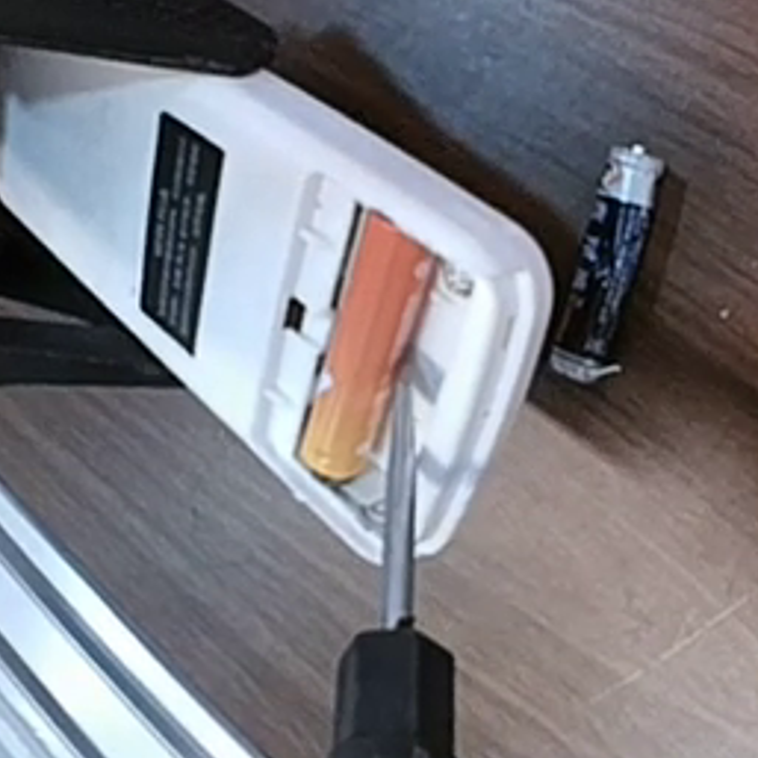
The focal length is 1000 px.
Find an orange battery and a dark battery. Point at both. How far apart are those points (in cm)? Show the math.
Orange battery: pixel (390, 275), depth ≈ 12.7 cm
Dark battery: pixel (612, 246), depth ≈ 16.7 cm
Gap across the image ≈ 4.1 cm
Depth gap = 16.7 − 12.7 = 4.0 cm
Straight-line distance = √(gap across the image² + depth gap²) = √(4.1² + 4.0²) = 5.7 cm
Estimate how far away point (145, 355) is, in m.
0.173
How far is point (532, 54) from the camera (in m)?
0.180
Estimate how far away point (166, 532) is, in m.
0.242
